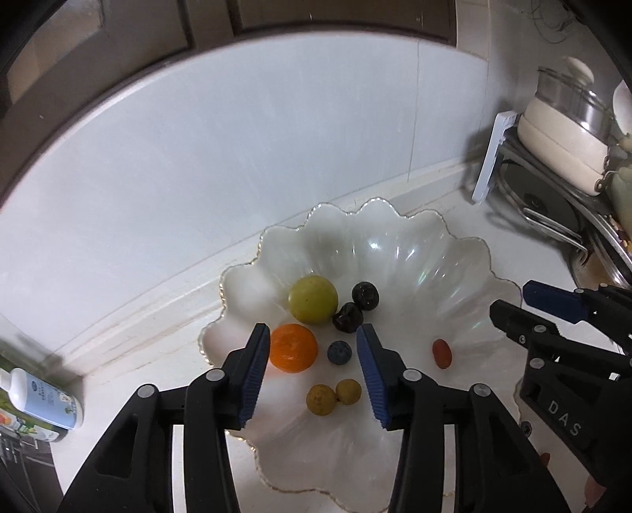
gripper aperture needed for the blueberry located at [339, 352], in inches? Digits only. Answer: 0.9
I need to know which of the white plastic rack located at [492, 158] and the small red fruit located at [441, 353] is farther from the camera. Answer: white plastic rack
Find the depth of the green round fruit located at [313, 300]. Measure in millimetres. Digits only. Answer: 220
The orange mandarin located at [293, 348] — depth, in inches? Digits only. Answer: 7.8
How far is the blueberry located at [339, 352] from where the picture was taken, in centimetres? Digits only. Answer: 21.0
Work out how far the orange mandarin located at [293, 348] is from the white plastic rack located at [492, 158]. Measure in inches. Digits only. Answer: 14.1
